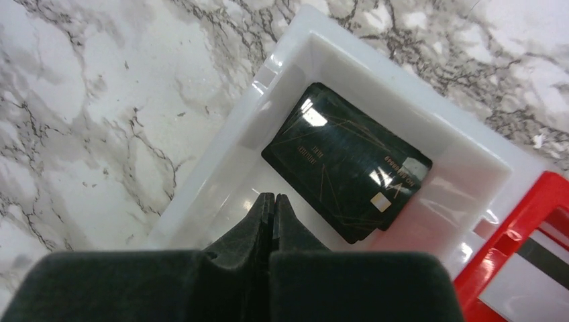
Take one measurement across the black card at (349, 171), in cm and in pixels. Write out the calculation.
Physical span ≈ 9.4 cm
Endpoints: (283, 124), (401, 209)
Apparent span = √((401 - 283)² + (209 - 124)²) = 145 px
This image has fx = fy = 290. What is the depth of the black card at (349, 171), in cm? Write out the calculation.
Distance from the camera = focal length · physical span / apparent span = 290 · 9.4 / 145 = 18.8 cm
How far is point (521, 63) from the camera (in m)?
0.186
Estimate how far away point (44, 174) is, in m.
0.226
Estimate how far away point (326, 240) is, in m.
0.203
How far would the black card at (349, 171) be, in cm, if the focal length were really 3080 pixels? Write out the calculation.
Distance from the camera = focal length · physical span / apparent span = 3080 · 9.4 / 145 = 199.7 cm
